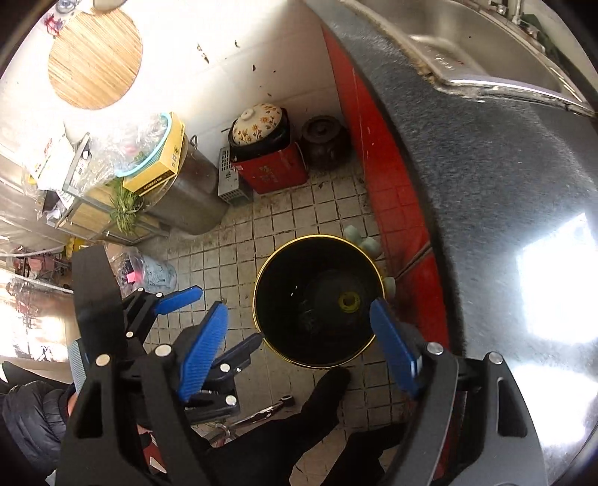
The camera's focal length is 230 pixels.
Please report how much more distance separates the camera from the point at x=222, y=59 than from the point at x=436, y=160.
About 47.1 cm.
Please report how much more distance separates the camera from the point at x=254, y=100 than from the point at x=459, y=240.
About 71.3 cm.
Please report how much more distance separates the camera from the point at x=238, y=210 than from the point at x=469, y=253.
About 100.7 cm.
